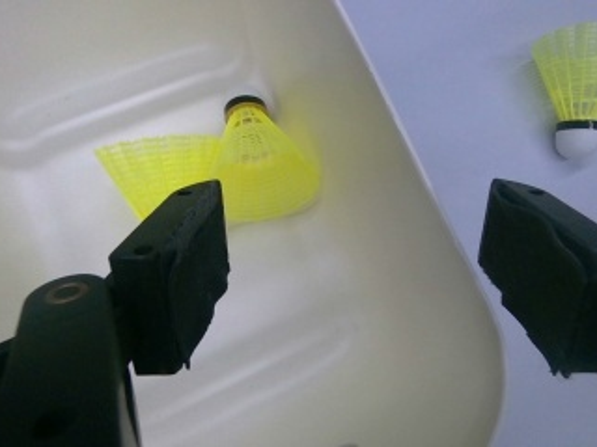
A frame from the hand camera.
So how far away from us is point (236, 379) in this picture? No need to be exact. I'd say 23 cm.
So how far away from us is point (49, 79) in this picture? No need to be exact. I'd say 27 cm.
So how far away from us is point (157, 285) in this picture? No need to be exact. I'd say 8 cm.
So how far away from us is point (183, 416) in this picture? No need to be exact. I'd say 23 cm.
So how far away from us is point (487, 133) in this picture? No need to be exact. I'd say 27 cm.
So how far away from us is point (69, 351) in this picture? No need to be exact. I'd say 6 cm.
